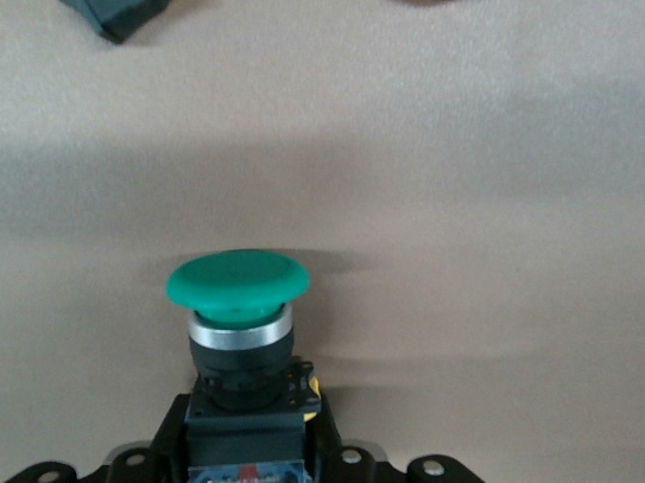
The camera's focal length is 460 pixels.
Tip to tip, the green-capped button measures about 1.4 inches.
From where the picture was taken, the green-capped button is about 4.3 inches away.
